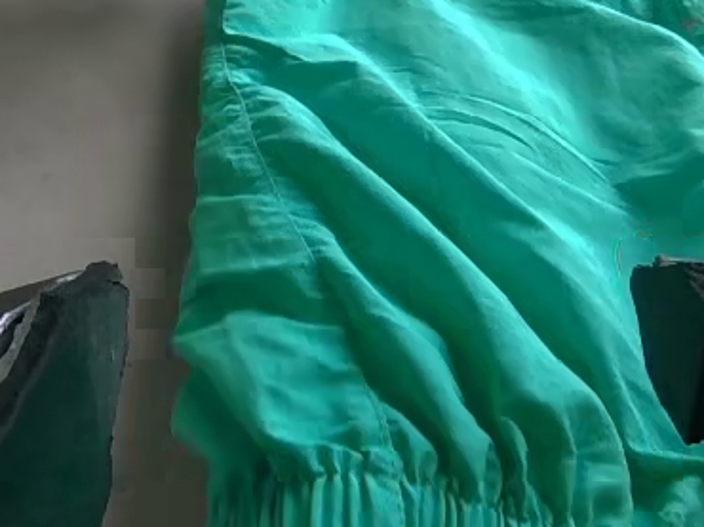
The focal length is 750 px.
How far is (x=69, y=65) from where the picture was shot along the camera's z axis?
0.299 metres

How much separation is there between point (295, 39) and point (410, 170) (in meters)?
0.085

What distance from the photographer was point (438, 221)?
233 millimetres

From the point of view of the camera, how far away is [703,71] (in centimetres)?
30.6

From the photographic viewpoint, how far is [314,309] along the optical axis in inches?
6.80

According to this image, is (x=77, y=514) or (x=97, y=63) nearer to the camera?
(x=77, y=514)

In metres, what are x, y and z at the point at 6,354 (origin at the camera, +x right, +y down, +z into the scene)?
(-0.033, 0.009, 0.070)

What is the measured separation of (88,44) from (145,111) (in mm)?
56

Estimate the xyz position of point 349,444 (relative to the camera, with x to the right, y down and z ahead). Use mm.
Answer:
(-1, 34, 145)

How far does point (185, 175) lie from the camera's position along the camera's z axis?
26.2 cm

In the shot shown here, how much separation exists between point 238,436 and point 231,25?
0.591 feet

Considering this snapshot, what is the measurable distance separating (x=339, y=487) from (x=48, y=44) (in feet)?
0.817

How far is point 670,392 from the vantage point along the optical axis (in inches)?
3.73

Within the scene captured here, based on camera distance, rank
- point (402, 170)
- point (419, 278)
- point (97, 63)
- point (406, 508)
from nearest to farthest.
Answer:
point (406, 508), point (419, 278), point (402, 170), point (97, 63)

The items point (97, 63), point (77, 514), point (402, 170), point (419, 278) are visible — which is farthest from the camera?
point (97, 63)

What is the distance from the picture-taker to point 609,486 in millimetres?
158

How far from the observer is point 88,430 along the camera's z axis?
8.1cm

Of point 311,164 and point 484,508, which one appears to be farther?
point 311,164

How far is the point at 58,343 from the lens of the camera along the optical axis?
0.241 ft

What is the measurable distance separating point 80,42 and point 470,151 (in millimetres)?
176

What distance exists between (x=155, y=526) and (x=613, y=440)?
0.326 feet

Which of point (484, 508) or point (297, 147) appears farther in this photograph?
point (297, 147)

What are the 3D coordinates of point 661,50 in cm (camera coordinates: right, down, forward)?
(13.0, -9.0, 31.1)
